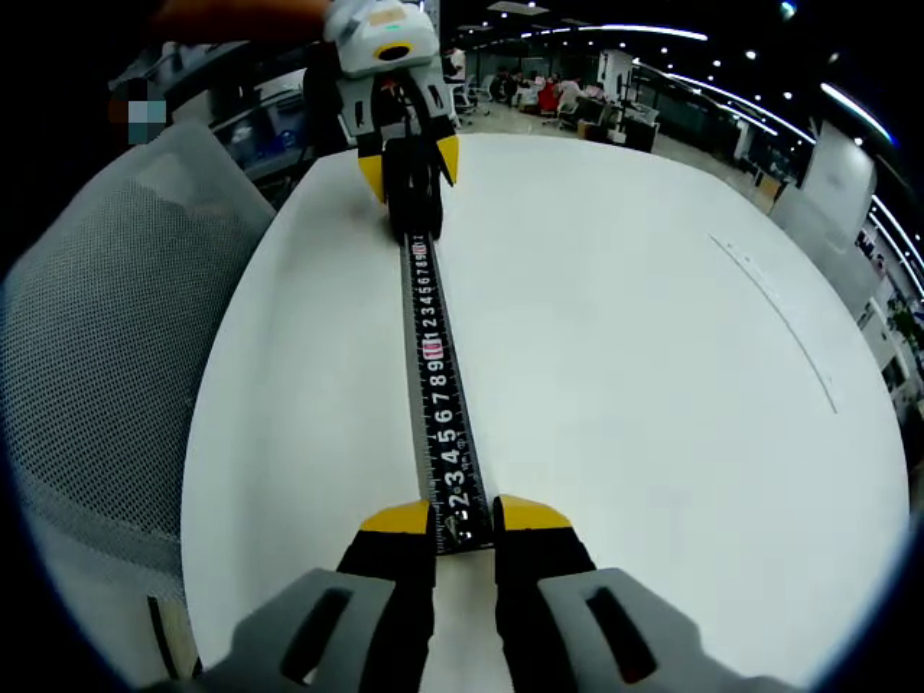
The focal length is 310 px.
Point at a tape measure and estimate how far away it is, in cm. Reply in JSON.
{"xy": [448, 455], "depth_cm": 12.9}
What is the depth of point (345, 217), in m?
0.291
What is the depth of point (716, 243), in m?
0.300
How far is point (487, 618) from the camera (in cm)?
9.5
